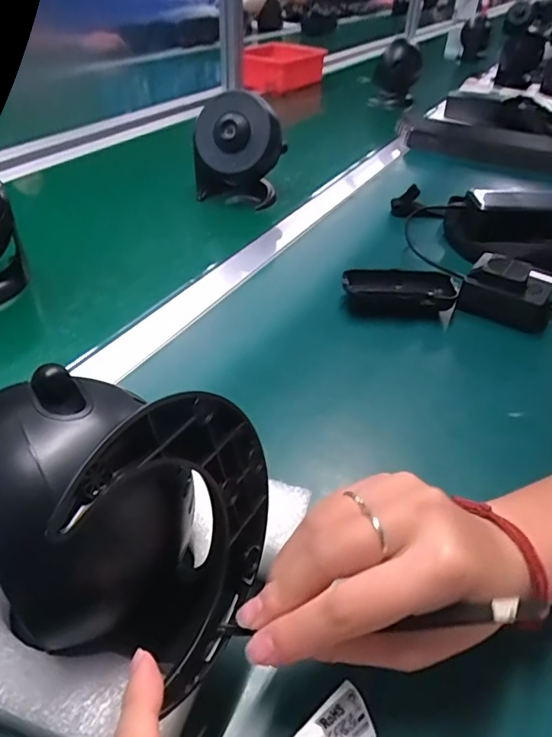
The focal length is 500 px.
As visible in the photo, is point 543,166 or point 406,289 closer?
point 406,289

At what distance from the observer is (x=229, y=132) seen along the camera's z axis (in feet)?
2.142

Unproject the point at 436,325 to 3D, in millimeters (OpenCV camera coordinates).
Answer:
(157, -42, 495)

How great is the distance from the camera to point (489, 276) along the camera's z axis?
48.7 centimetres

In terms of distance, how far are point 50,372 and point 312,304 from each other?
351mm

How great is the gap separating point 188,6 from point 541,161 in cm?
170.0

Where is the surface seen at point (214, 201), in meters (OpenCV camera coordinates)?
(-0.088, -0.240, 0.726)

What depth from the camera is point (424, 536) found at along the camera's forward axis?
7.65 inches

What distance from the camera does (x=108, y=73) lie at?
1.303 m

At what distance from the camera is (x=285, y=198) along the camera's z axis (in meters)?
0.813

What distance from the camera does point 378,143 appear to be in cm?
124.3

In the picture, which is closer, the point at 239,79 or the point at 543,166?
the point at 543,166

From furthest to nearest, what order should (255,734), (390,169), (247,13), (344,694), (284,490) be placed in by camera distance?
1. (247,13)
2. (390,169)
3. (284,490)
4. (255,734)
5. (344,694)

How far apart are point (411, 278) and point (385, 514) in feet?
1.175

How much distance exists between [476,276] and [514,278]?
0.034 metres

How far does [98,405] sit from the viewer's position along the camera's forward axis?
23.1cm

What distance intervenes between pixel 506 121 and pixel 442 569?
1.018 metres

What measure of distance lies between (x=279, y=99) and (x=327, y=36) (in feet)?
3.386

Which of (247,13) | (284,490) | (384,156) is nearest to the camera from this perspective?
(284,490)

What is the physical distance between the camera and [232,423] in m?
0.220

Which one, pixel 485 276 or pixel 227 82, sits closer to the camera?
pixel 485 276

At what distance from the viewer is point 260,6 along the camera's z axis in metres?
2.031

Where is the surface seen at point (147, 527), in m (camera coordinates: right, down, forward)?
(-0.056, 0.070, 0.221)
